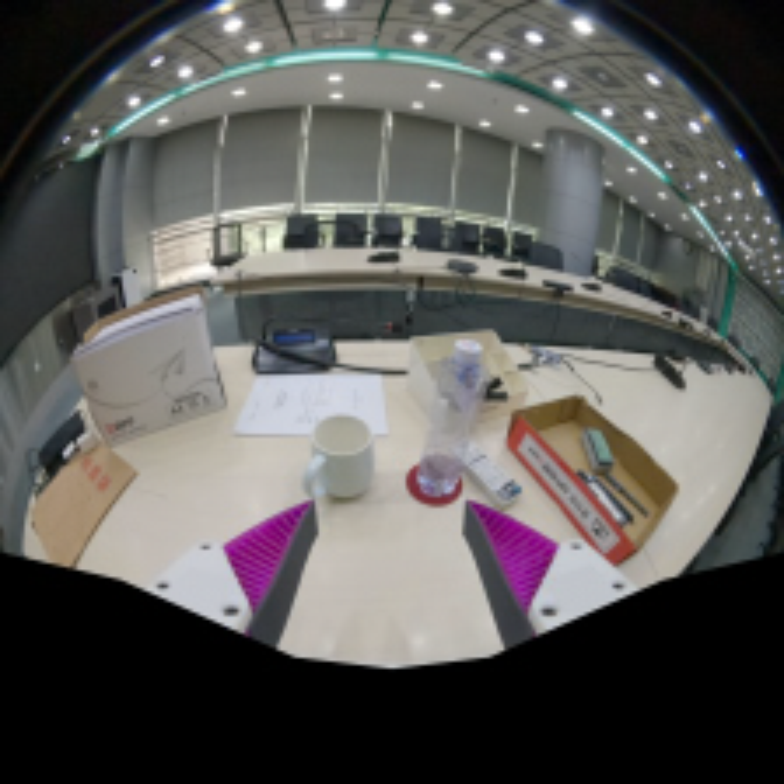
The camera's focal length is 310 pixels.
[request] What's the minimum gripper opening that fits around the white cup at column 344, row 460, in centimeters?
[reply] 7.8 cm
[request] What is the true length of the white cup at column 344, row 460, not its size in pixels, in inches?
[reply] 4.3 in
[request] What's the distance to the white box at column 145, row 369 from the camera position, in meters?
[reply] 0.418 m
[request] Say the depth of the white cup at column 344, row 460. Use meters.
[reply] 0.377 m
